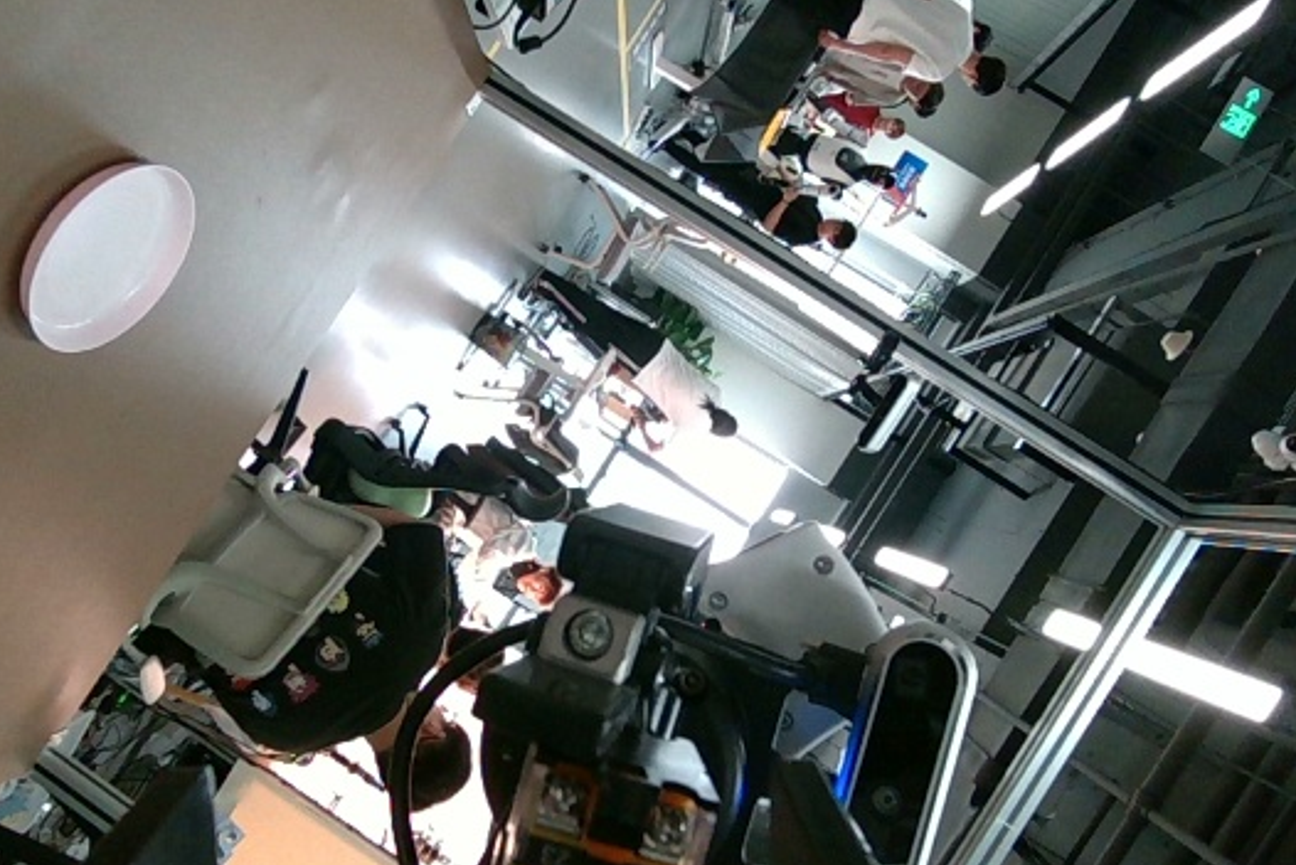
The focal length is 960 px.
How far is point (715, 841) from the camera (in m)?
0.254
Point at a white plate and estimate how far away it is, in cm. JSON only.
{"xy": [112, 247], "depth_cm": 82.2}
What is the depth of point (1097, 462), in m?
1.238
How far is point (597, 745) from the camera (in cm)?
18.2
